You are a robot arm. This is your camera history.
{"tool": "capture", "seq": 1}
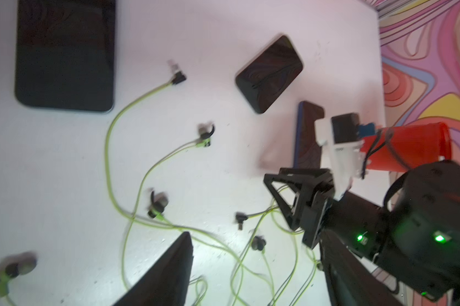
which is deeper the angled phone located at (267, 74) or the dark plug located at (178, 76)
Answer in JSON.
{"estimate": "angled phone"}
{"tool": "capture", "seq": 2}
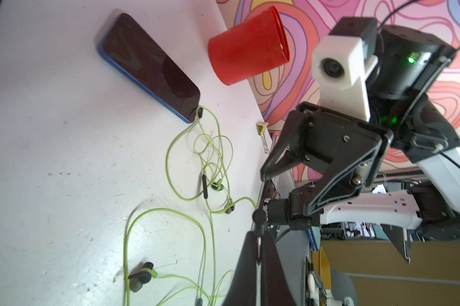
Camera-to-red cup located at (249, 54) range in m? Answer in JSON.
{"estimate_m": 0.373}
